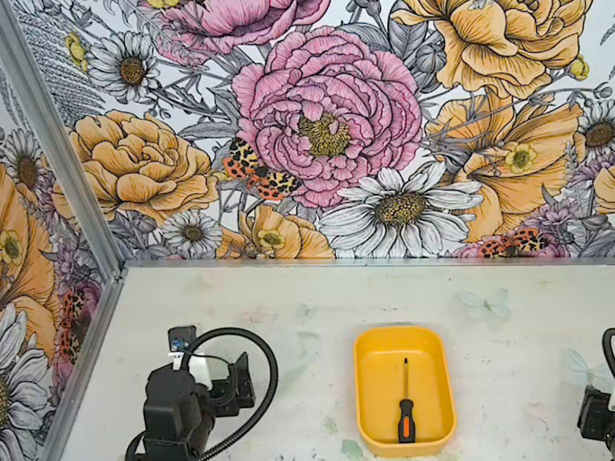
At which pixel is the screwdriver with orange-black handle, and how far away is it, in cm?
(407, 433), 94.1 cm
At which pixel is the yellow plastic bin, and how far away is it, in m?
(381, 349), 1.091 m
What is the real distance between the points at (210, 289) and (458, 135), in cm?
59.2
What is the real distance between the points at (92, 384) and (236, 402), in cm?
41.7
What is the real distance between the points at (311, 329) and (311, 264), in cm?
20.0
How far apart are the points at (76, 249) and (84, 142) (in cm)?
21.3
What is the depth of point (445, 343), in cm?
108.9
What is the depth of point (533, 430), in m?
0.983
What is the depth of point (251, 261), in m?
1.287
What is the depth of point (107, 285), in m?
1.266
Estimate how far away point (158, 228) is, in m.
1.210
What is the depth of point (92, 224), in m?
1.164
